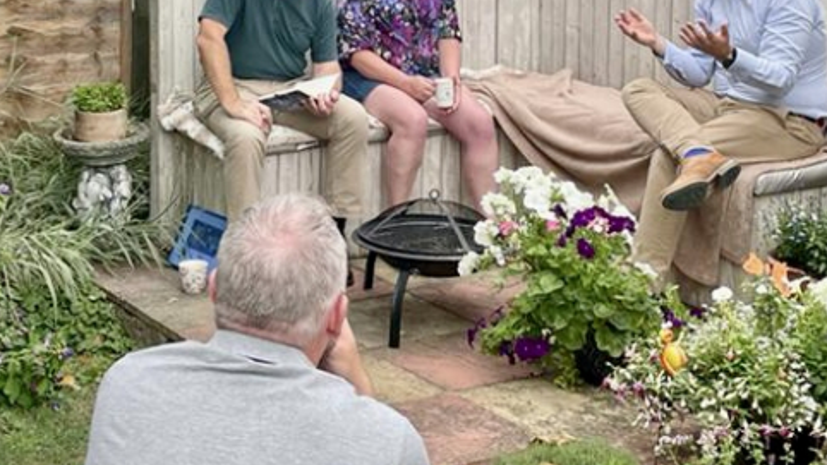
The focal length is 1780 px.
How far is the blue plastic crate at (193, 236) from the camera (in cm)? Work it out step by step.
Edge pixels: (194, 205), (173, 268)
Physical size ~ 24.8 cm
Size in pixels = sqrt((194 - 173)**2 + (268 - 205)**2) = 66 px
Distance = focal length * physical size / size in pixels = 1780 * 24.8 / 66 = 668.8 cm
